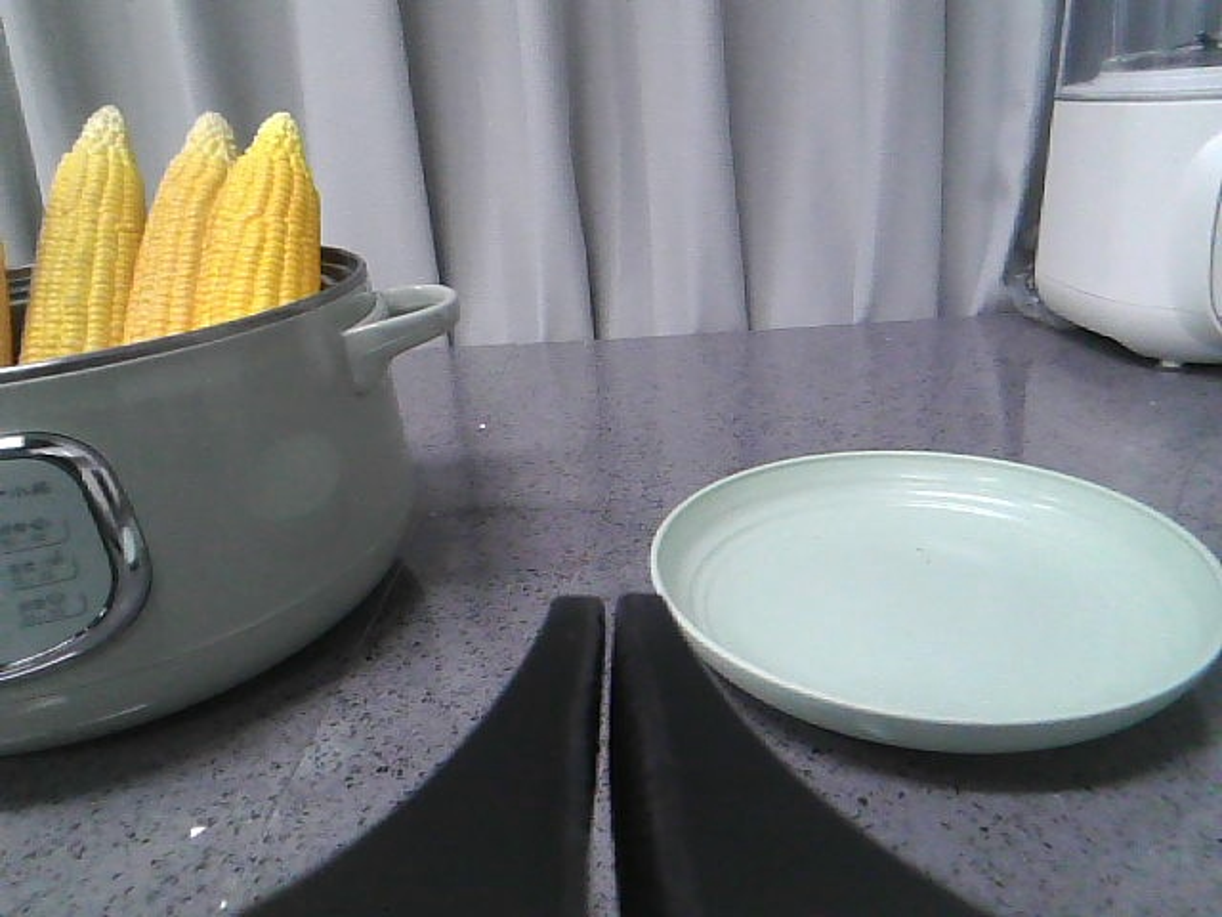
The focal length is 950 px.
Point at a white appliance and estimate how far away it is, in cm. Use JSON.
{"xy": [1127, 256], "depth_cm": 59.8}
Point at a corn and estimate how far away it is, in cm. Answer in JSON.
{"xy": [96, 209], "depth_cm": 43.1}
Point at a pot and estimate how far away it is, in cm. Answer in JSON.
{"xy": [205, 486], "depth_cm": 29.9}
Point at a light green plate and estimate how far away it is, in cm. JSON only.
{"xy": [913, 600], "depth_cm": 36.3}
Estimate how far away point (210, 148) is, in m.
0.449
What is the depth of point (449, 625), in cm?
38.5
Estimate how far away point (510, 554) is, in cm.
43.9
